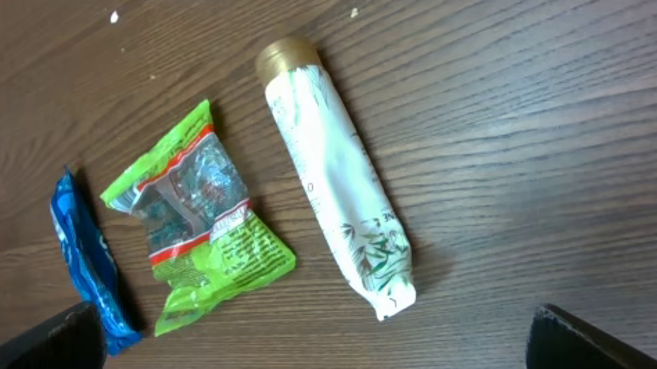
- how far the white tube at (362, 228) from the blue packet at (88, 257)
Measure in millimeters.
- Somewhere around 308 mm.
